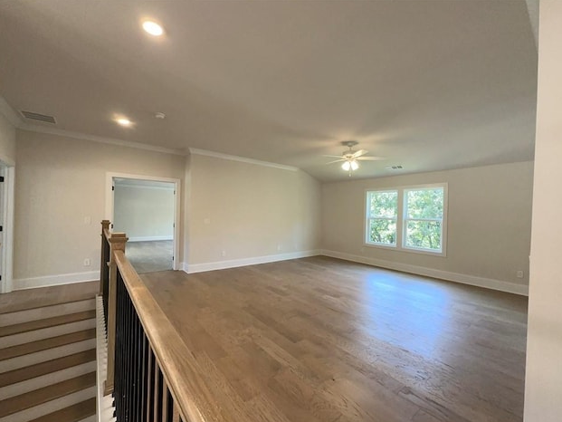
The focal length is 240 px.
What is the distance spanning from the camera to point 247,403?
5.84ft

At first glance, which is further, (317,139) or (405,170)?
(405,170)

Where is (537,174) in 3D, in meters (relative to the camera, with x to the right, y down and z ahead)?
(0.90, -0.13, 0.84)

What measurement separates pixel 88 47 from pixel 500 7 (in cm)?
303

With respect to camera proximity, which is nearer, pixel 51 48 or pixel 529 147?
pixel 51 48

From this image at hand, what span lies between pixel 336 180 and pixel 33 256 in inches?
270

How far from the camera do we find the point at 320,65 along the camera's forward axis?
2172 mm

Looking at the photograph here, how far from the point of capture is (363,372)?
84.0 inches

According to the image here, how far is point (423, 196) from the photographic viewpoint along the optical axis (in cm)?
576

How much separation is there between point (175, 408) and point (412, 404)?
197 cm

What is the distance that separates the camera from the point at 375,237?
21.7 ft

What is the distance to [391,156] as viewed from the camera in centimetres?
486

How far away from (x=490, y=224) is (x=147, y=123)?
21.0 ft

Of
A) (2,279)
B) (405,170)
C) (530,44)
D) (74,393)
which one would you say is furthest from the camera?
(405,170)

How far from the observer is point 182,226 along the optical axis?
213 inches

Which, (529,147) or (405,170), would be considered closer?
(529,147)

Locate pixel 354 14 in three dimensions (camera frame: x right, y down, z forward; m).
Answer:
(0.49, -1.32, 1.62)

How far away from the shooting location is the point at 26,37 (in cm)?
191

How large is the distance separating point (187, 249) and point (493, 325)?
5261 millimetres

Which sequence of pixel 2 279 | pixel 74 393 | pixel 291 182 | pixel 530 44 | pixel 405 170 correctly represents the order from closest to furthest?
pixel 530 44, pixel 74 393, pixel 2 279, pixel 405 170, pixel 291 182

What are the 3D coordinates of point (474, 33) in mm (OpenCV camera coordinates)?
(1400, -1284, 1735)

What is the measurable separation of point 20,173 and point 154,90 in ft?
9.58

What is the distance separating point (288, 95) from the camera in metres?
2.73
